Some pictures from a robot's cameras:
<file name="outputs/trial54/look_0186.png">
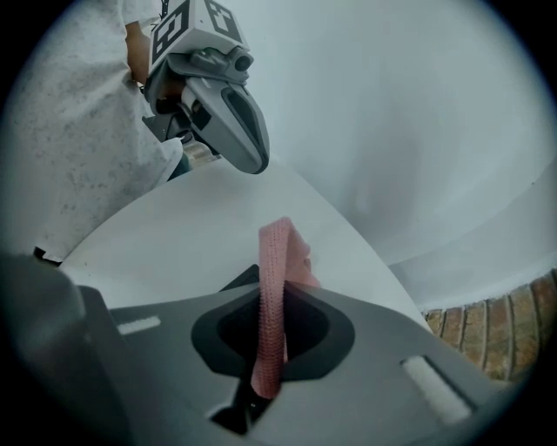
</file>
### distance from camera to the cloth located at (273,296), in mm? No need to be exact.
80

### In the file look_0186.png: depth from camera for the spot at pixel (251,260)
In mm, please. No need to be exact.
142

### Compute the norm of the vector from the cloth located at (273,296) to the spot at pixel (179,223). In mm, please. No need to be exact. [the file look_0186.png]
144

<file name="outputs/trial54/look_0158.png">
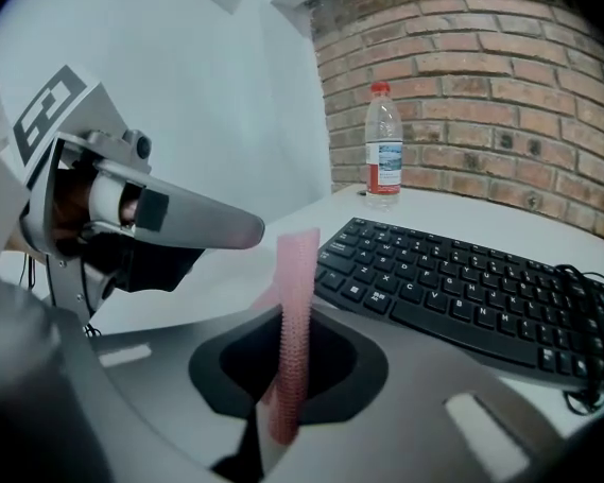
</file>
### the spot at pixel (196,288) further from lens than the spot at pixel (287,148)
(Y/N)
N.

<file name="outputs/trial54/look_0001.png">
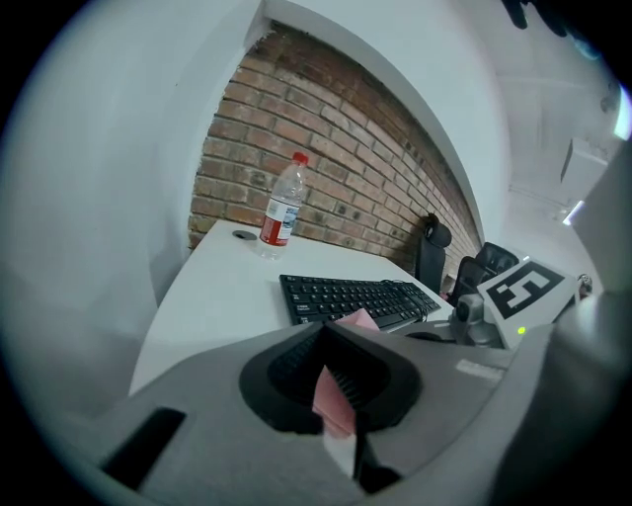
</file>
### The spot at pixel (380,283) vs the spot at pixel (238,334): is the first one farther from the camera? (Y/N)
Y.

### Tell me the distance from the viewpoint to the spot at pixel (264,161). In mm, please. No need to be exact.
397

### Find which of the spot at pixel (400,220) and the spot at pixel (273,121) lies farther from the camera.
spot at pixel (400,220)

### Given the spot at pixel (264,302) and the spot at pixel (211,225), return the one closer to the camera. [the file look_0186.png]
spot at pixel (264,302)

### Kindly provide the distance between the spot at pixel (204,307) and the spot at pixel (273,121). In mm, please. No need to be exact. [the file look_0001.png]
501

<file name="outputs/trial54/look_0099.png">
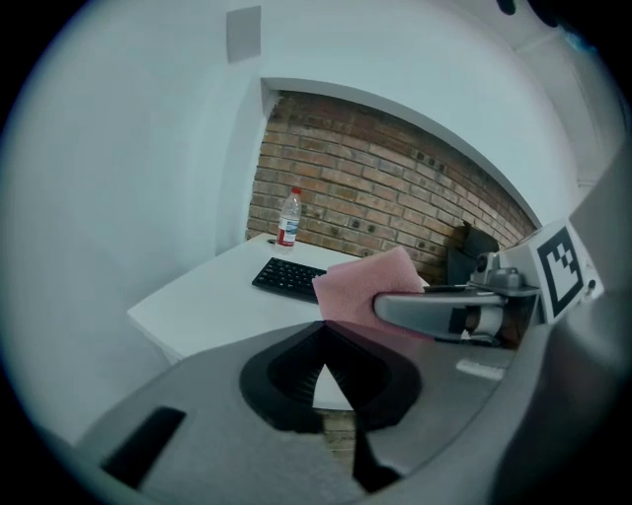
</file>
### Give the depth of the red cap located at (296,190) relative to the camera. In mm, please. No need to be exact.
452

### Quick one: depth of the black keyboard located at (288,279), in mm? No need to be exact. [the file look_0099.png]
321

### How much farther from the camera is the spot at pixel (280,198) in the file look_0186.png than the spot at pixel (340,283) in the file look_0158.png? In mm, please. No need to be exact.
71

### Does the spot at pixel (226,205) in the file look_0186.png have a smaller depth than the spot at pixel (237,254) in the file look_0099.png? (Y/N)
Y.

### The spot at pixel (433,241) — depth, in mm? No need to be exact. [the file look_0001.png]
737

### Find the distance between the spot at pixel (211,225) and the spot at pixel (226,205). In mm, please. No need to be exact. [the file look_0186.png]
34

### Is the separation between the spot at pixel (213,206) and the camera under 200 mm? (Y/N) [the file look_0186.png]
Y.

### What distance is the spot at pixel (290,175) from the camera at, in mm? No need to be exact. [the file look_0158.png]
460

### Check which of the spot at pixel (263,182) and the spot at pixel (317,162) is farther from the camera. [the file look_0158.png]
spot at pixel (317,162)

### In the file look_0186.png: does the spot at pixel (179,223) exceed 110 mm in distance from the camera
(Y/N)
Y.

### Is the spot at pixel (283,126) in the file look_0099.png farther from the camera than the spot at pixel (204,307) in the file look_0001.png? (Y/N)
Y.

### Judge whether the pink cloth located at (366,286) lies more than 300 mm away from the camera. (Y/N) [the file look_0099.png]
N.

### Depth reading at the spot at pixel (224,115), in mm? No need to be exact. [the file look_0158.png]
291

